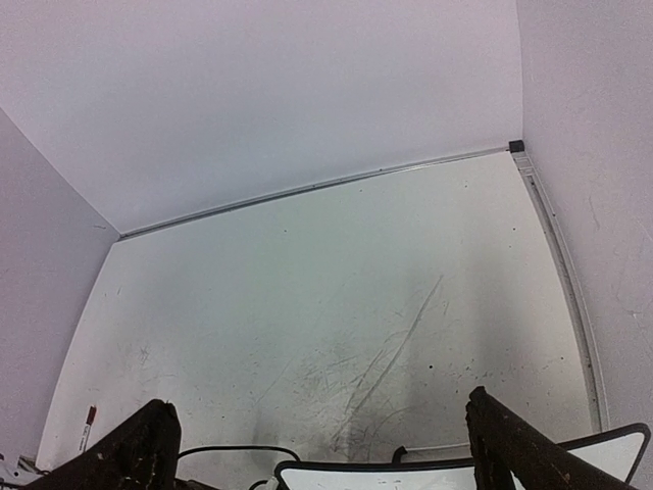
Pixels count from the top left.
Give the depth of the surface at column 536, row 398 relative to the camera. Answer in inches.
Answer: Around 13.8 in.
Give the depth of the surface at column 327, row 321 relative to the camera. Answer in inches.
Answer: Around 21.2 in.
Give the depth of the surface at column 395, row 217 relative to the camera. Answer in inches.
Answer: Around 24.1 in.
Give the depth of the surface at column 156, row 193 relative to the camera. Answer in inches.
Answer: Around 33.6 in.
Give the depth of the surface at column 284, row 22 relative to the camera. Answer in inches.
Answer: Around 19.2 in.
